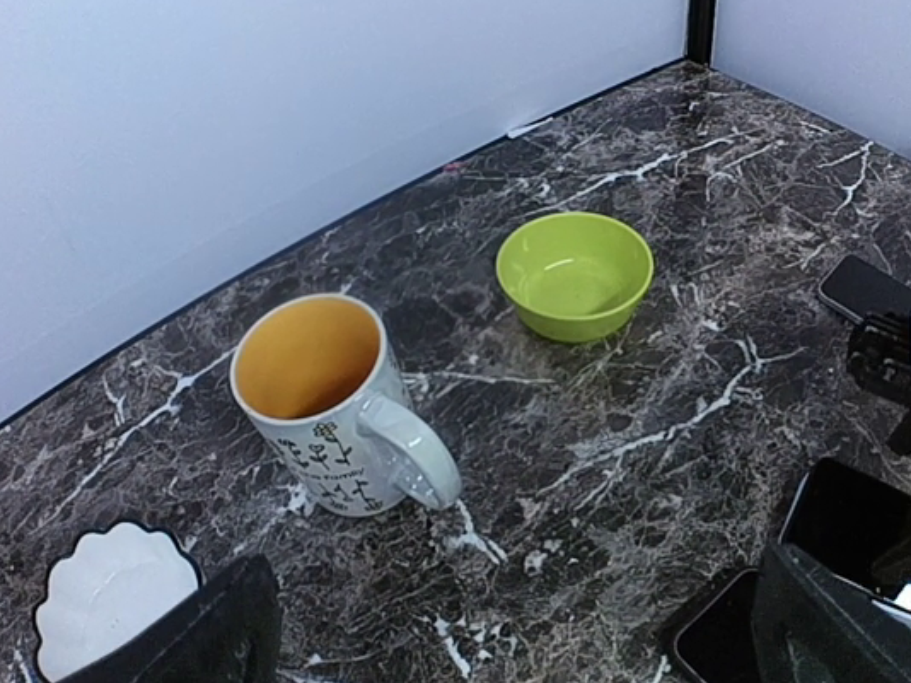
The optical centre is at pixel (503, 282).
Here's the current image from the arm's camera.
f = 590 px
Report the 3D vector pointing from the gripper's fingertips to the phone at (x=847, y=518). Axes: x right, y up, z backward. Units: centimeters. (20.2, -8.6, -19.7)
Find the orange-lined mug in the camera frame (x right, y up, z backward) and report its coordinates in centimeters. (-11.5, -5.8, -34.3)
